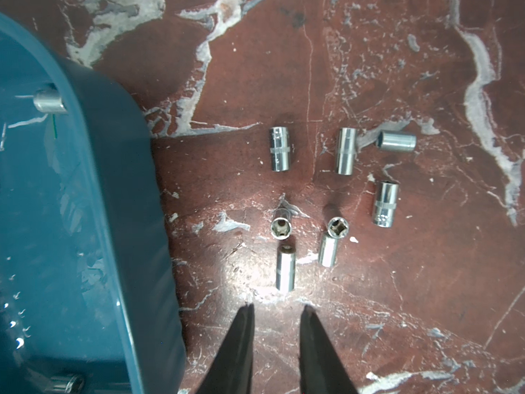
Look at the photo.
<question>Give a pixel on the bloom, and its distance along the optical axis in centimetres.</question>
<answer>can't see any bloom</answer>
